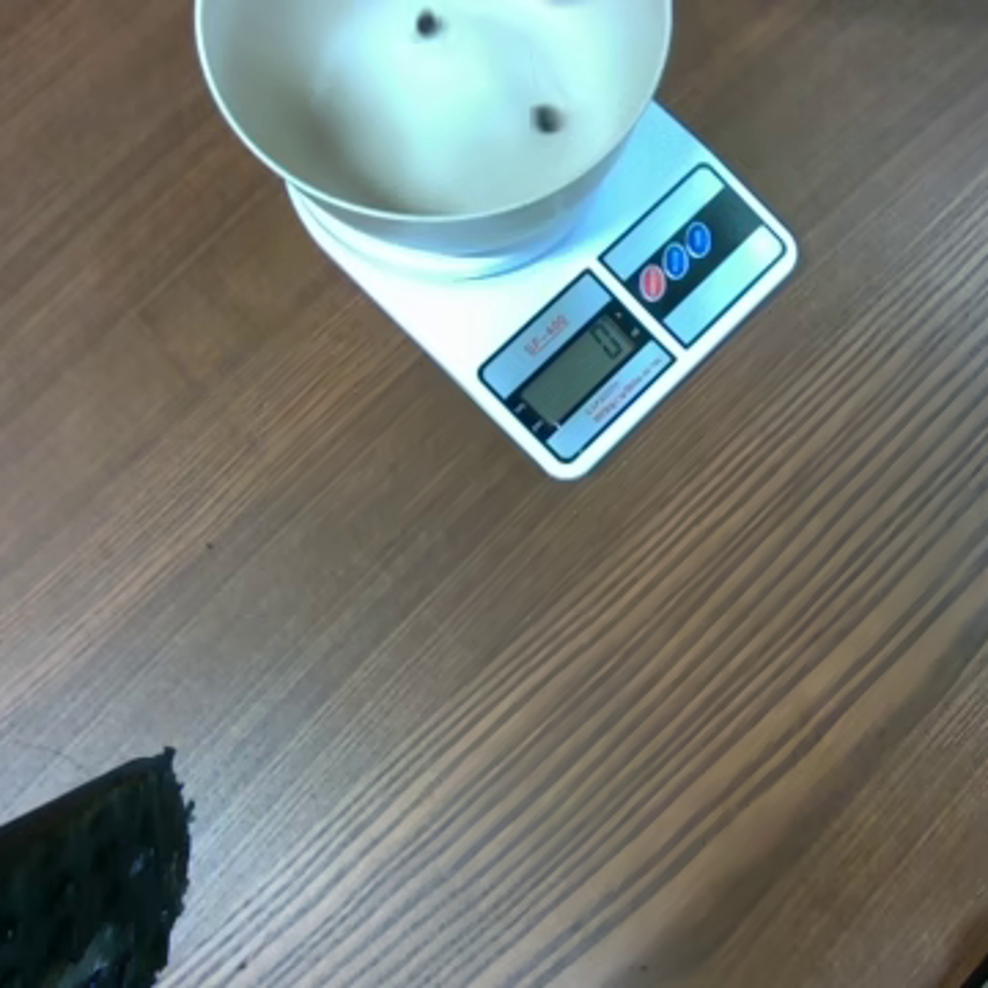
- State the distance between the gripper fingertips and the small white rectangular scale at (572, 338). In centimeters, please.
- 29.9 cm.
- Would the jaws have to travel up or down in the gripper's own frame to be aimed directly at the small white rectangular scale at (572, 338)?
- Down.
